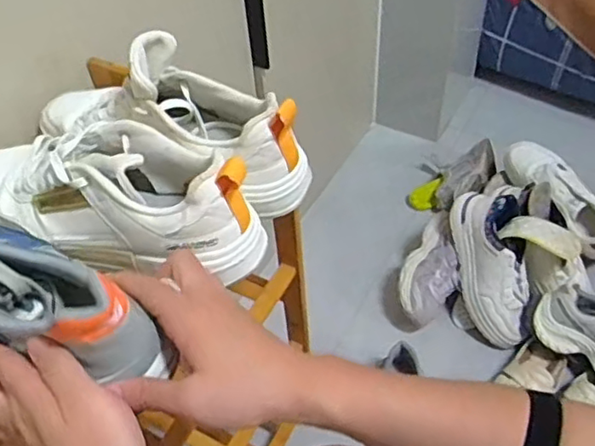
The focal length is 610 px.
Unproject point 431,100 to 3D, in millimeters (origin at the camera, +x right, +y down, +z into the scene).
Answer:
(344, -314, 1554)

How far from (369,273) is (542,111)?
0.792 metres

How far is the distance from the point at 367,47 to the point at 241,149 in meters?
1.094

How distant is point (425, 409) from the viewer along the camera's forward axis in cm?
39.2

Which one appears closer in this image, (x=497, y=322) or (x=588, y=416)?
(x=588, y=416)

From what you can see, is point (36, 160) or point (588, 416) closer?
point (588, 416)

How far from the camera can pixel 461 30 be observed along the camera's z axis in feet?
5.372

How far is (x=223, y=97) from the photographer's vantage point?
56.6 centimetres

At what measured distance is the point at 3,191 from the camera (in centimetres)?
55.6

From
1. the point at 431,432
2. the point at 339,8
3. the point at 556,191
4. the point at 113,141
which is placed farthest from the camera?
the point at 339,8

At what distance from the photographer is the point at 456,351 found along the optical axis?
119.6 centimetres

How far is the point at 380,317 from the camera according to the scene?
1.246 meters

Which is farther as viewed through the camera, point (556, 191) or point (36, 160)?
point (556, 191)

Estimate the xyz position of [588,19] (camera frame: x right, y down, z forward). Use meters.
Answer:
(0.672, -0.470, 1.391)

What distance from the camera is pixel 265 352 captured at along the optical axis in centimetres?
41.7

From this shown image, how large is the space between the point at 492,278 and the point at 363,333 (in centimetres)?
26.8

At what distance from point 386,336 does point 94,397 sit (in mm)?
902

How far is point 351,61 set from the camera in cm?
156.5

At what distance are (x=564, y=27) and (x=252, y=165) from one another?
121.9 centimetres

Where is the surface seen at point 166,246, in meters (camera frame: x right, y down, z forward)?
(-0.105, 0.019, 0.495)

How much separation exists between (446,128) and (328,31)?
0.423 meters

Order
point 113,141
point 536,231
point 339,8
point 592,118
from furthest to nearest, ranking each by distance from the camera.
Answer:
point 592,118, point 339,8, point 536,231, point 113,141

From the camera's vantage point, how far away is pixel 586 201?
1.219 meters
